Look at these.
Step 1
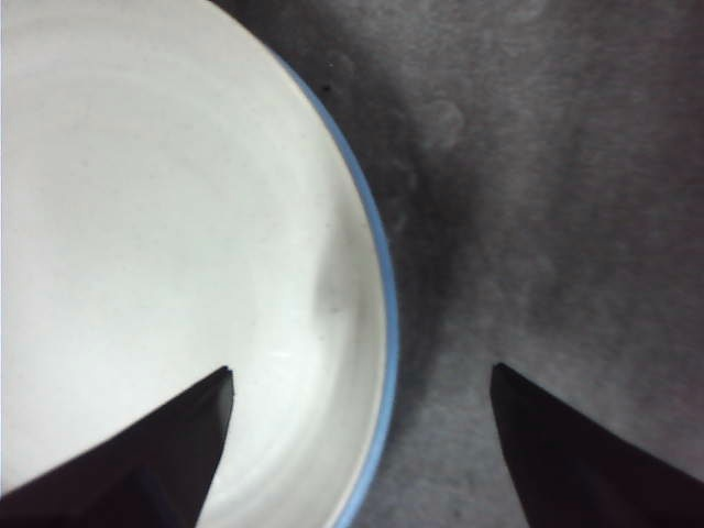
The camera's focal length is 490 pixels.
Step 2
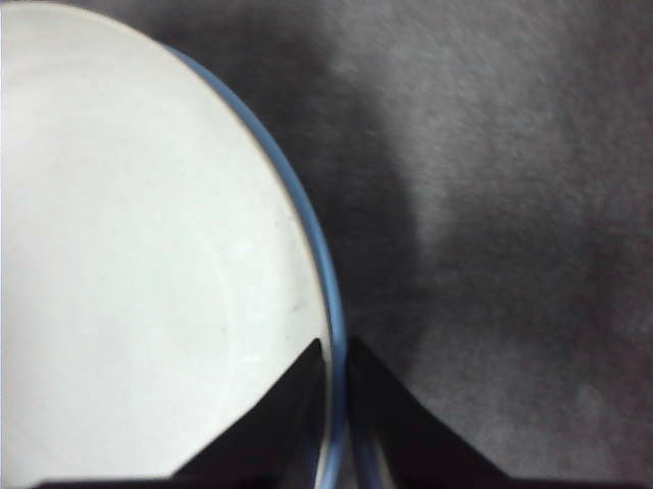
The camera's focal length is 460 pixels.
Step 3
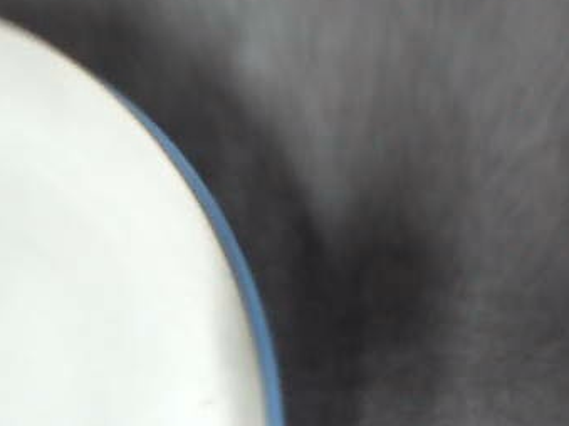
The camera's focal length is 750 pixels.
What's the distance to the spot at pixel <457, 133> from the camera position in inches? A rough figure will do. 7 inches
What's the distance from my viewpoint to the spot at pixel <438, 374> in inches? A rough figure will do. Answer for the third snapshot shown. 6 inches
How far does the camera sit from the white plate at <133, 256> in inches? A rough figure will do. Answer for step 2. 6 inches
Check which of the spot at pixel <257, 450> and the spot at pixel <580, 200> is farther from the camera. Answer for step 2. the spot at pixel <580, 200>
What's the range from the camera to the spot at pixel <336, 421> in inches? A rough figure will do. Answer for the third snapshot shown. 7 inches
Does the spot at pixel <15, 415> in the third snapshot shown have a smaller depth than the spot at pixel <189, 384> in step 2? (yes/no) no
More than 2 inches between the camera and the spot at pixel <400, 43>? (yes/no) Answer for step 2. yes
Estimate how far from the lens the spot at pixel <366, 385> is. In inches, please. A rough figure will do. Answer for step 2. 4 inches
